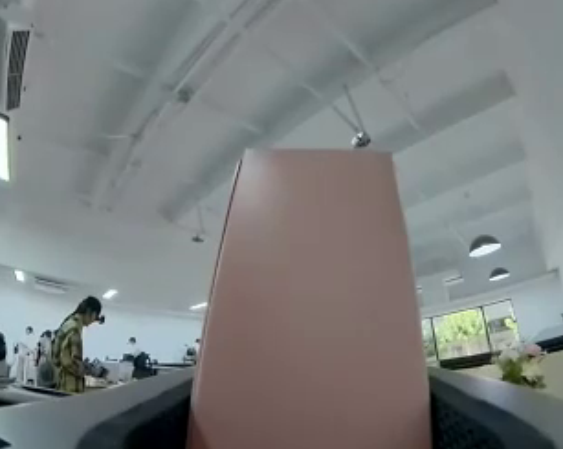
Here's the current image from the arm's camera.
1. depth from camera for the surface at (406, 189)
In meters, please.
4.442 m.
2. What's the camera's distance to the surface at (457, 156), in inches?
145.6 in.
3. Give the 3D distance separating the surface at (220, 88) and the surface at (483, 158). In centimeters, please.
400.7 cm.
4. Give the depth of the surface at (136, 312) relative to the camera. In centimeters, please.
757.1 cm.
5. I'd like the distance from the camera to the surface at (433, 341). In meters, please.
6.448 m.
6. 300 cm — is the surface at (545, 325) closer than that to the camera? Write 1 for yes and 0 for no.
0
